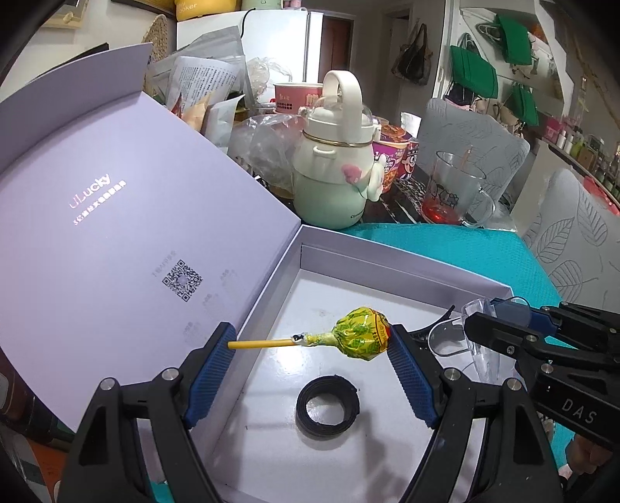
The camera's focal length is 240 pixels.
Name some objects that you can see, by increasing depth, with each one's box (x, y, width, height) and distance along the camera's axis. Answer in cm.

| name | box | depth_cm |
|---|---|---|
| black tape roll | [296, 375, 64, 63] | 14.0 |
| white green kettle | [293, 71, 93, 159] | 23.6 |
| clear plastic bag | [228, 114, 77, 79] | 24.6 |
| pink paper bucket | [275, 83, 48, 32] | 25.3 |
| clear glass mug | [422, 151, 74, 77] | 27.4 |
| clear plastic bag | [247, 58, 46, 45] | 40.8 |
| gray chair | [417, 98, 113, 120] | 45.7 |

